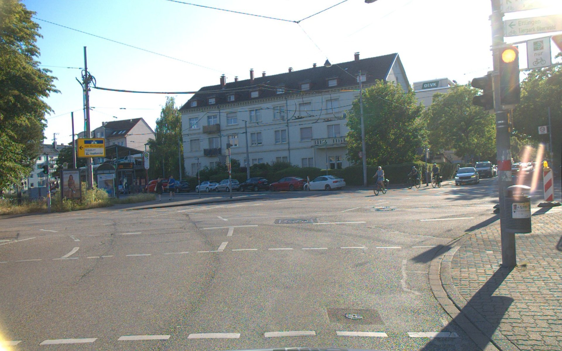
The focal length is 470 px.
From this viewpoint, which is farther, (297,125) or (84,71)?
(297,125)

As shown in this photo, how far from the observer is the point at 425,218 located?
13.8 m

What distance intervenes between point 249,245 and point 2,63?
27941mm

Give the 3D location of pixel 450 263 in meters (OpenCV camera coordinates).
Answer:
(2.65, 1.38, 7.59)

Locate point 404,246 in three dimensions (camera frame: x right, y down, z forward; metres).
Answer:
(2.33, 1.38, 9.29)

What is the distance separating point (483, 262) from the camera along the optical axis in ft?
24.5

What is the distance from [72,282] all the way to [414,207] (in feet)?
41.0

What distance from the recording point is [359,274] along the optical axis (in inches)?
276

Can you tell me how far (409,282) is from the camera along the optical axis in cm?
655

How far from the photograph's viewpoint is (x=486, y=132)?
75.1 metres

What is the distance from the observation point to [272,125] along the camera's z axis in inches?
2880

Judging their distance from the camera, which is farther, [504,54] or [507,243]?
[507,243]

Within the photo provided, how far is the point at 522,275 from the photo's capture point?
6440 millimetres

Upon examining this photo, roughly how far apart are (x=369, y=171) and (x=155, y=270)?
38.8 meters

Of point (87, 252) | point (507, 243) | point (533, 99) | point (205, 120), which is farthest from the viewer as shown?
point (205, 120)

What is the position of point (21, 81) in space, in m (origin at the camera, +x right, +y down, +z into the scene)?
(-17.05, -5.61, 30.56)

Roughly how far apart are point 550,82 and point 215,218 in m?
35.8

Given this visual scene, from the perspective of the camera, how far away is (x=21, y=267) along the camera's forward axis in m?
8.51

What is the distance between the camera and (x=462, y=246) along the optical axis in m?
8.96

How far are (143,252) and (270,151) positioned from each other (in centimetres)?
6409

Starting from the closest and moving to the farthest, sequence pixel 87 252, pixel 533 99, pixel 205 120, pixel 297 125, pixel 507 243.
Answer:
1. pixel 507 243
2. pixel 87 252
3. pixel 533 99
4. pixel 297 125
5. pixel 205 120

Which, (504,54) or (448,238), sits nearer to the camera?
(504,54)

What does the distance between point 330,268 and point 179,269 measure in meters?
2.43
